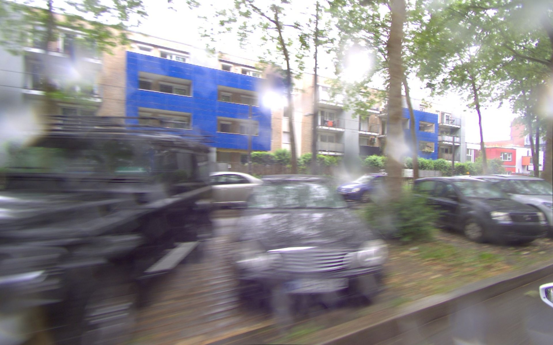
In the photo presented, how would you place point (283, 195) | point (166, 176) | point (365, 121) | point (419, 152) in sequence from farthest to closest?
point (419, 152) > point (365, 121) > point (283, 195) > point (166, 176)

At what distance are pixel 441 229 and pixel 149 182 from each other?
24.4ft

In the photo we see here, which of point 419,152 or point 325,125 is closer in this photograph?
point 325,125

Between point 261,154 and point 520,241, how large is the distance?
20.0 meters

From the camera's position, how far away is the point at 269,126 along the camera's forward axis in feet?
94.0

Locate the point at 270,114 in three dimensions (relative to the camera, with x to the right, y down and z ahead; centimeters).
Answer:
(-86, -620, 3045)

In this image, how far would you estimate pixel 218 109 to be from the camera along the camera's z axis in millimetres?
25860

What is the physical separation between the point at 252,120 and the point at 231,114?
2.63 metres

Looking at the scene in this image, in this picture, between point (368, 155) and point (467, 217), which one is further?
point (368, 155)

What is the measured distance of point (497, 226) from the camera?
6.38 metres

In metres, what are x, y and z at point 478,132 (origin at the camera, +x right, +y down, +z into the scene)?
(17.18, -3.47, 24.37)

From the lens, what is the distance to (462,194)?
7076 millimetres

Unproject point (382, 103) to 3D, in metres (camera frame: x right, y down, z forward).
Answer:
(2.30, -1.51, 6.26)

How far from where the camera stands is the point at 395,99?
6034 mm

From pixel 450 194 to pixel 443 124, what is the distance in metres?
46.4

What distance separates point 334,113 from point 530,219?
29936 millimetres

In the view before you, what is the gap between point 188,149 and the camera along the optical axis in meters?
4.44

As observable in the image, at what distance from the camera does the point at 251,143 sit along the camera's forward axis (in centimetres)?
2768

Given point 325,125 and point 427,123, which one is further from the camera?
point 427,123

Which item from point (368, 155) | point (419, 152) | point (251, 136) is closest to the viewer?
point (251, 136)

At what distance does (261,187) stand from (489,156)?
173ft

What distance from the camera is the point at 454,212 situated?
7217 mm

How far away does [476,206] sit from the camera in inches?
261
